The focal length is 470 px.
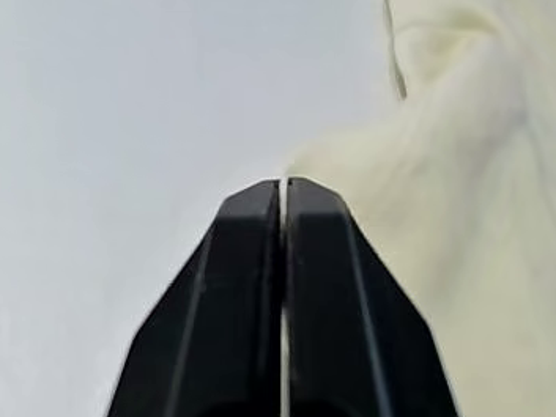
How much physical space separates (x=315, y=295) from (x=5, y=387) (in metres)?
0.07

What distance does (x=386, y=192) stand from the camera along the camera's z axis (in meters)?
0.13

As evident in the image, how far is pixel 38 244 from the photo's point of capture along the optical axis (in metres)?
0.11

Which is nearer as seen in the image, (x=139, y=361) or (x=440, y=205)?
(x=139, y=361)

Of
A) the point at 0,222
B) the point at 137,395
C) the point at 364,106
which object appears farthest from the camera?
the point at 364,106

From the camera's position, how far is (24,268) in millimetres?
111

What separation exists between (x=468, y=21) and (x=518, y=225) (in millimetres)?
101

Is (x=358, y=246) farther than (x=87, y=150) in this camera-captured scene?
No

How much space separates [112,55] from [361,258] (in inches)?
4.24

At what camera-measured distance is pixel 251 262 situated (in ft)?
0.23

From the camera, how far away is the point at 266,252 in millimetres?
71

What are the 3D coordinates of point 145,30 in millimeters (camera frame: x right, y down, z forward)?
(-41, -55, 150)

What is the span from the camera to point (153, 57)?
14.6 cm

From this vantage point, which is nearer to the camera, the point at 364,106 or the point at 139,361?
the point at 139,361

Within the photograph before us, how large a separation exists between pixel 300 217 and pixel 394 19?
0.14 m

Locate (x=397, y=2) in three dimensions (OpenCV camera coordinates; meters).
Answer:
(0.050, -0.087, 0.193)

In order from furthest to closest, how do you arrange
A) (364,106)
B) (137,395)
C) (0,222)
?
(364,106), (0,222), (137,395)

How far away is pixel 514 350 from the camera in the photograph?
4.87 inches

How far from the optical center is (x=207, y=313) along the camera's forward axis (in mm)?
63

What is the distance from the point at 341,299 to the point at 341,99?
108mm

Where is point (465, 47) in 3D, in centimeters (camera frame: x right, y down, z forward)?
(7.6, -6.5, 18.4)

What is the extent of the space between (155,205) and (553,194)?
0.451ft

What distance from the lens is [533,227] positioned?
15.0cm
